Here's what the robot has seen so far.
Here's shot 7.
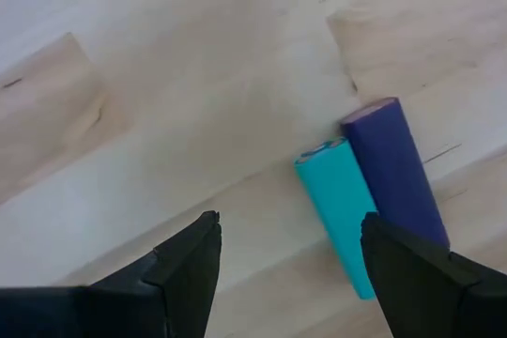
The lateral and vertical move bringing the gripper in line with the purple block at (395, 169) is 4.5cm to the right and 1.3cm up.
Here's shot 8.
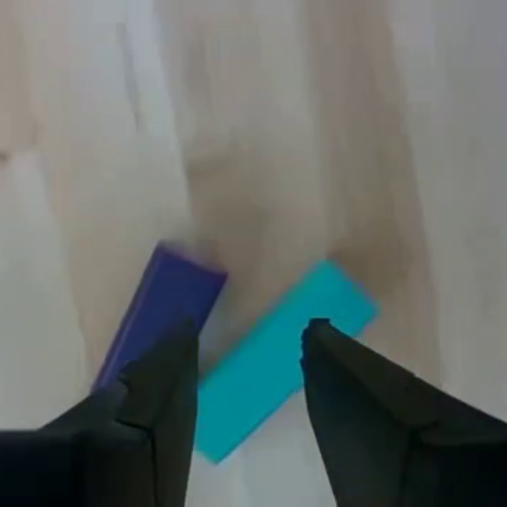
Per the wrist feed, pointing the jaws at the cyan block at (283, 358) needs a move down.
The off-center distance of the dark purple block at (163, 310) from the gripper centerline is 2.5cm to the left.
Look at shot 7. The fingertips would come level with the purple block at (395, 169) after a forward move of 2.4cm.
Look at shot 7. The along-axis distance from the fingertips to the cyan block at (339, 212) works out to 2.1cm.
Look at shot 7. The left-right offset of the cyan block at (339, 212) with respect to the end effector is 2.2cm to the right.
